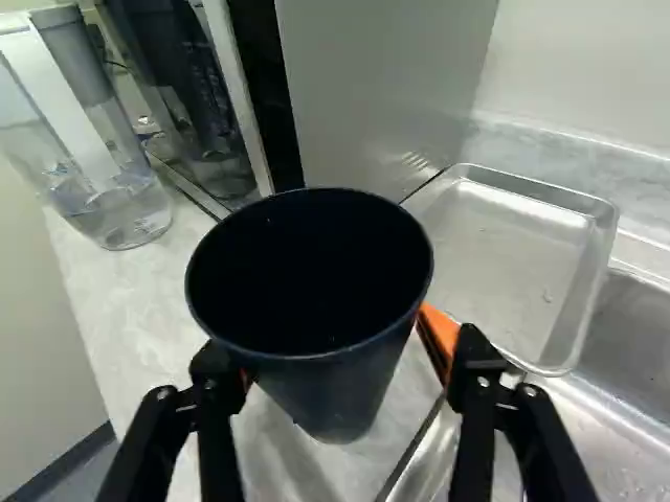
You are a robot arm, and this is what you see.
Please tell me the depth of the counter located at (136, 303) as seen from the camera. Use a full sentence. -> Along the camera's viewing axis, the counter located at (136, 303) is 28.9 cm out.
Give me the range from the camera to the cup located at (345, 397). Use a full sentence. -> The z-distance from the camera to the cup located at (345, 397) is 9.9 cm.
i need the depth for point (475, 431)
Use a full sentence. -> The range from the camera to point (475, 431) is 9.5 cm.
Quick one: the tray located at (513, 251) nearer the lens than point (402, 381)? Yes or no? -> No
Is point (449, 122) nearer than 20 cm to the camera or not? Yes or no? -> No
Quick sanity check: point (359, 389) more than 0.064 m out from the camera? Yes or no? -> Yes
